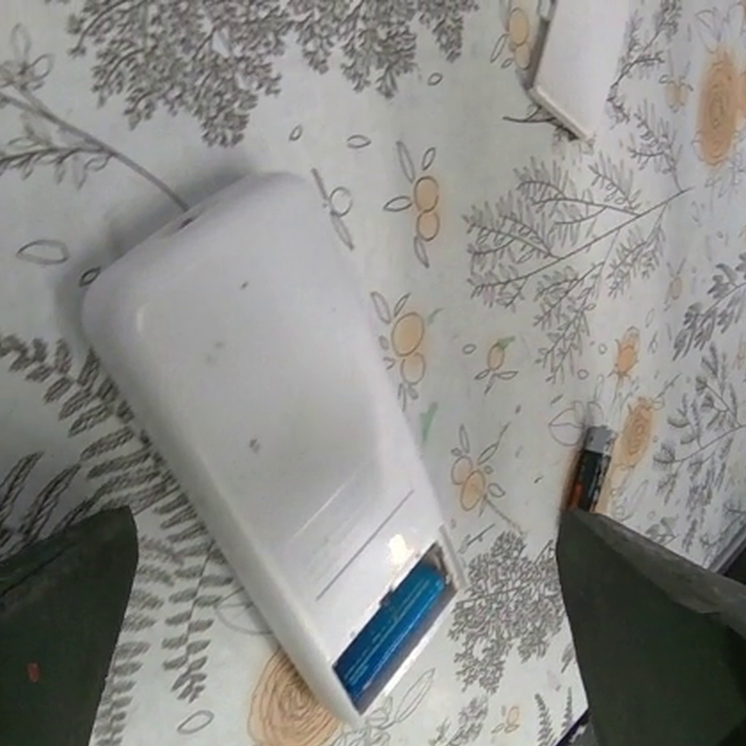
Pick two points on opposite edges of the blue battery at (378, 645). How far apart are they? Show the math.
Real size ≈ 4.2 cm
Edge pixels: (345, 688), (438, 569)
Apparent size = sqrt((438 - 345)^2 + (688 - 569)^2) = 151 px
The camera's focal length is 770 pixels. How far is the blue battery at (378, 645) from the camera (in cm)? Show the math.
Depth = focal length * real size / apparent size = 770 * 4.2 / 151 = 21.4 cm
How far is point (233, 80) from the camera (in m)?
0.15
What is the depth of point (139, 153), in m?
0.14
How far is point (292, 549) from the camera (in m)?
0.16
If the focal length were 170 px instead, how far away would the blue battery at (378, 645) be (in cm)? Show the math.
Depth = focal length * real size / apparent size = 170 * 4.2 / 151 = 4.7 cm
